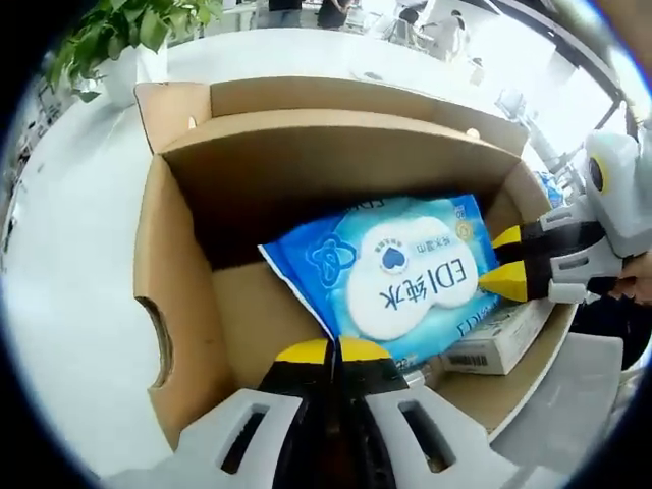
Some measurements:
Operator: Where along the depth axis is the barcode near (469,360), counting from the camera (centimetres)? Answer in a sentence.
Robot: Looking through the camera, the barcode near (469,360) is about 10.6 cm away.
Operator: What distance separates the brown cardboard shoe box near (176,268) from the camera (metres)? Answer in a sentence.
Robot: In this image, the depth of the brown cardboard shoe box near (176,268) is roughly 0.071 m.
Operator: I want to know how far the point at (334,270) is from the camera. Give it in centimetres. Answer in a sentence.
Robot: The point at (334,270) lies at roughly 12.4 cm from the camera.
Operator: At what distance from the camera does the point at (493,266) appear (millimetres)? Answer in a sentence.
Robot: The point at (493,266) lies at roughly 146 mm from the camera.
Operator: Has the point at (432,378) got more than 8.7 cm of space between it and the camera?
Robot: yep
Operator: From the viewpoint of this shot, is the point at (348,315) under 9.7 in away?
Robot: yep
